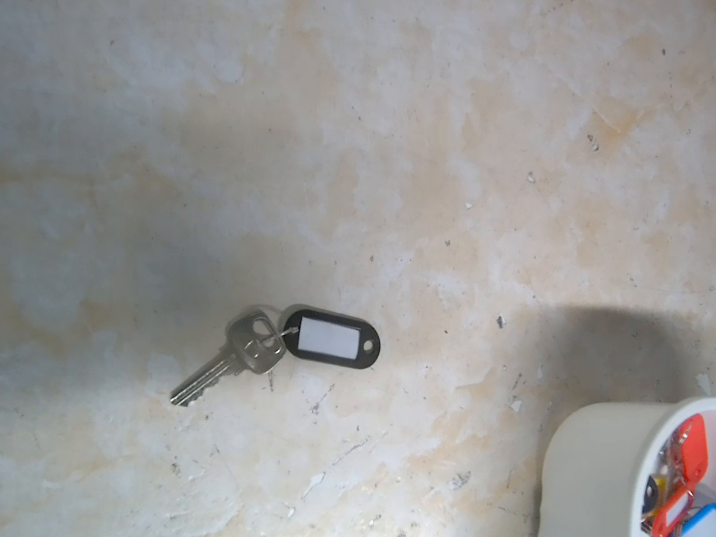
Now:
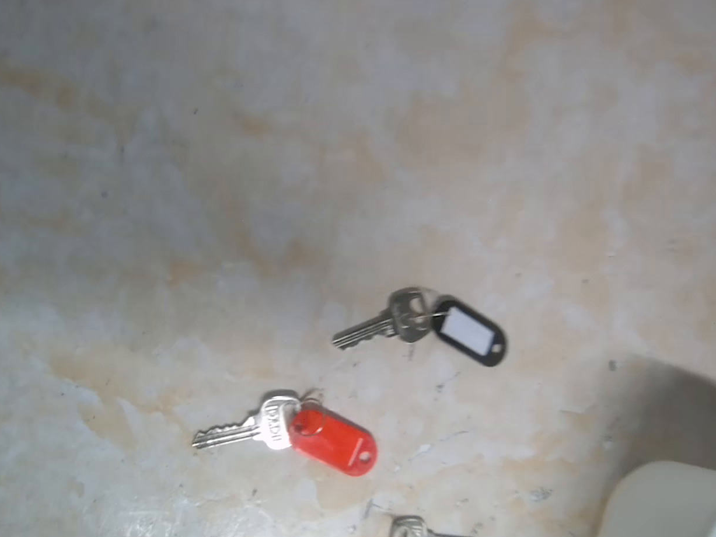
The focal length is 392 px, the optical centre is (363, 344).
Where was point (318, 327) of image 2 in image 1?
[148, 389]
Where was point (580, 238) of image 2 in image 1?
[431, 198]
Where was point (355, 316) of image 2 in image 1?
[190, 362]
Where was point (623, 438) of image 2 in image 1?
[531, 392]
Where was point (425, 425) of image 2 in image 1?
[310, 455]
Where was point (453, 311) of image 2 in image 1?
[305, 322]
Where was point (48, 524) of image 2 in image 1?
out of view
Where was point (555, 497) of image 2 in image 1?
[475, 477]
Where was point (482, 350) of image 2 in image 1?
[352, 353]
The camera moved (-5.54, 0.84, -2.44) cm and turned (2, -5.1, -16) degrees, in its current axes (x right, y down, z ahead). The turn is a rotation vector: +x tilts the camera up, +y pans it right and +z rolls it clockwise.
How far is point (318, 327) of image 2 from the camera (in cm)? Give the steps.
Same point in image 1: (148, 389)
Lens distortion: small
Without the rotation = (148, 389) rotated by (-2, 5.1, 16) degrees = (185, 347)
Shift in x = 185 - 318 = -133 px
Pixels from centre = 185 - 363 = -178 px
Depth = (focal length · move right - pixels from centre · move ahead) / shift = (392 · (-5.54) - (-178) · (-2.44)) / (-133) = (-2171.68 - 434.32) / (-133) = -2606 / (-133) = 19.6 cm
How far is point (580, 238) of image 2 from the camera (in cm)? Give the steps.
Same point in image 1: (431, 198)
Lens distortion: small, but non-square pixels can throw off triangulation
Estimated depth ≈ 22.8 cm
